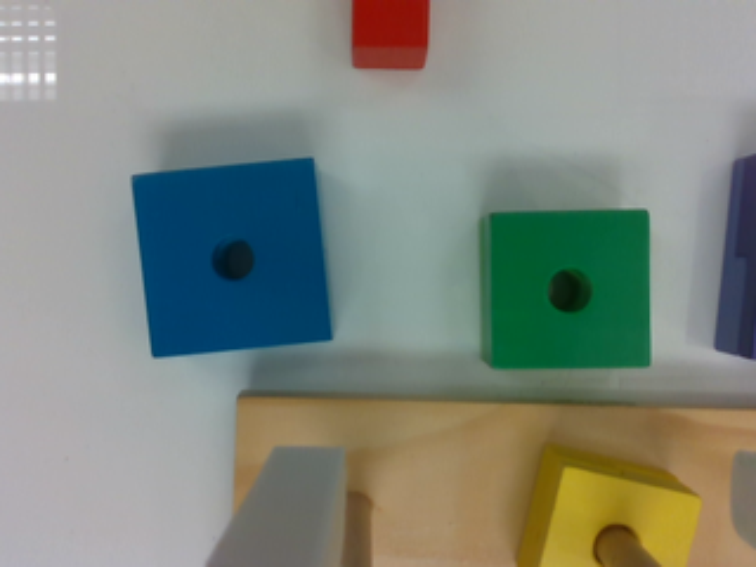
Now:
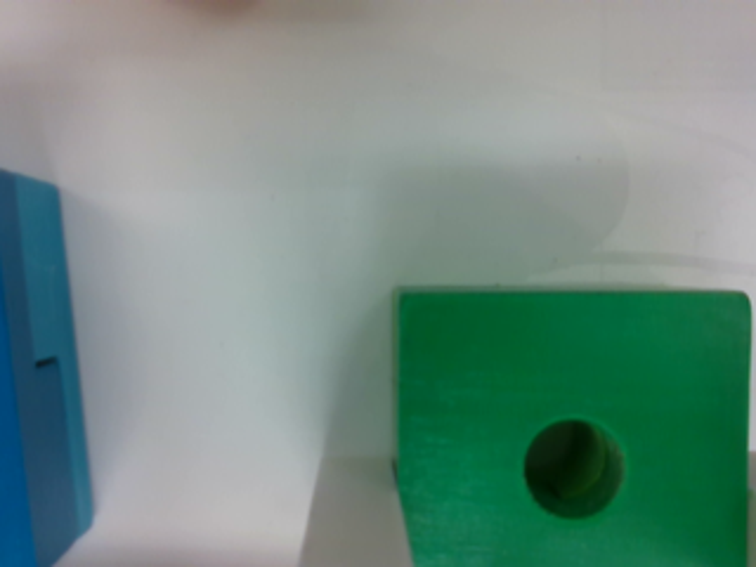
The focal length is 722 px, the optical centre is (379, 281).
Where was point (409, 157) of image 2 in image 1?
[488, 153]
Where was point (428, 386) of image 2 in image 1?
[503, 254]
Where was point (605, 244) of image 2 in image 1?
[588, 195]
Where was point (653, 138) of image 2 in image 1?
[611, 141]
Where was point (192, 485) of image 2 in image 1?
[382, 317]
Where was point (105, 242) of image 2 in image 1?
[339, 197]
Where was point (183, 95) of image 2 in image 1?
[377, 125]
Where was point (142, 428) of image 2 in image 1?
[357, 289]
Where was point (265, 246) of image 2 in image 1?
[417, 198]
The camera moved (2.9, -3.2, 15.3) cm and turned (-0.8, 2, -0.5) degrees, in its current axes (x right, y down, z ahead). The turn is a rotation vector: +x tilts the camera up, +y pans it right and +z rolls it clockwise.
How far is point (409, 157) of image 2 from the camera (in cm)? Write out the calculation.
In image 1: (488, 153)
Lens distortion: small
Corrected for the turn = (488, 153) rotated by (0.8, -2, 0.5) degrees = (464, 144)
Parallax in x = 464 - 409 = 55 px
Pixels from centre = 464 - 379 = 85 px
Depth = (focal length · move right - pixels from centre · move ahead) / parallax = (722 · 2.9 - 85 · 15.3) / 55 = (2093.8 - 1300.5) / 55 = 793.3 / 55 = 14.4 cm
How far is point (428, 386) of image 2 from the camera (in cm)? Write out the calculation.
In image 1: (503, 254)
Lens distortion: small
Corrected for the turn = (503, 254) rotated by (0.8, -2, 0.5) degrees = (478, 245)
Parallax in y = 245 - 386 = -141 px
Pixels from centre = 245 - 281 = -36 px
Depth = (focal length · move down - pixels from centre · move ahead) / parallax = (722 · (-3.2) - (-36) · 15.3) / (-141) = (-2310.4 - (-550.8)) / (-141) = -1759.6 / (-141) = 12.5 cm
